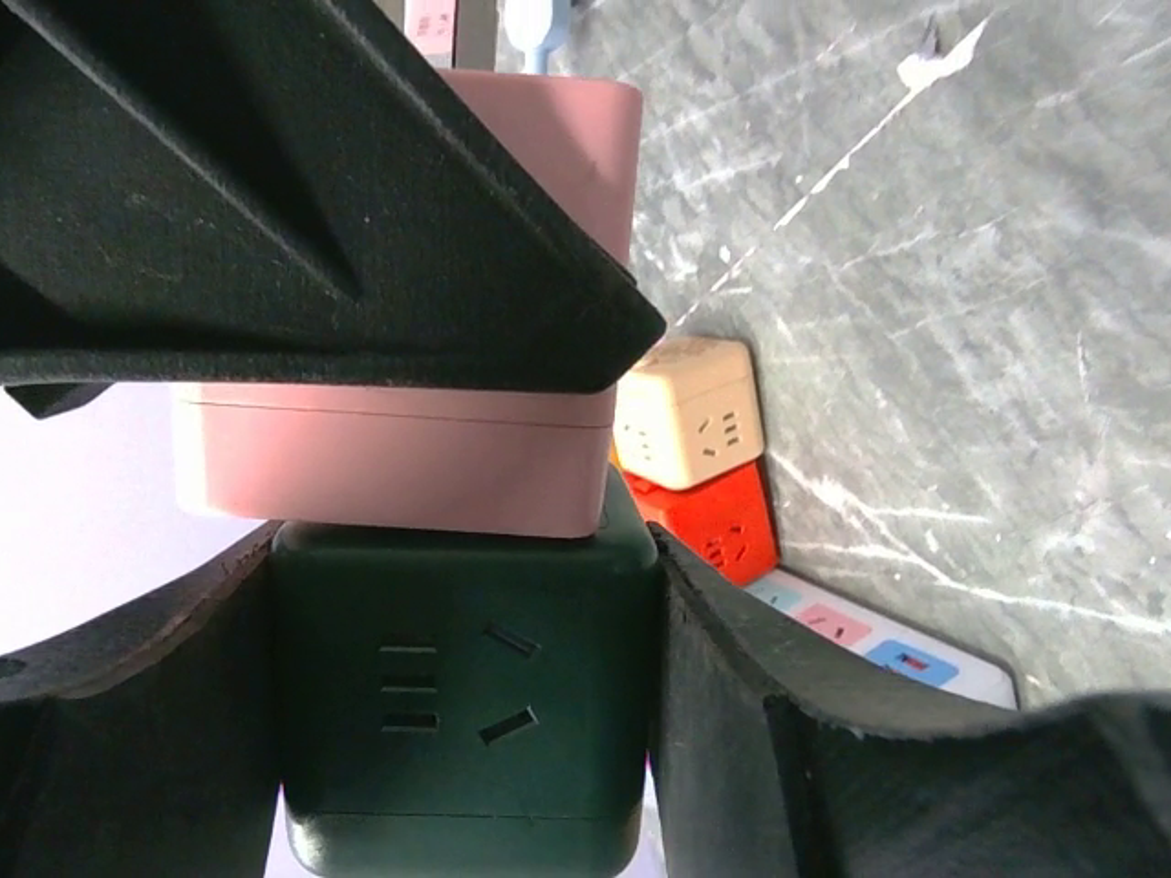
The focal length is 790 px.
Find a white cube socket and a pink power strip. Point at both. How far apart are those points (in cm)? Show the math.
White cube socket: at (687, 406), depth ~ 36.1 cm
Pink power strip: at (476, 461), depth ~ 10.6 cm
Difference across the image ~ 8.7 cm
Depth difference = 36.1 - 10.6 = 25.5 cm
Distance = sqrt(difference across the image**2 + depth difference**2) = sqrt(8.7**2 + 25.5**2) = 26.9 cm
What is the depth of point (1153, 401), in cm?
22.2
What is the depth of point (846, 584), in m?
0.365
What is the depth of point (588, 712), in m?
0.114
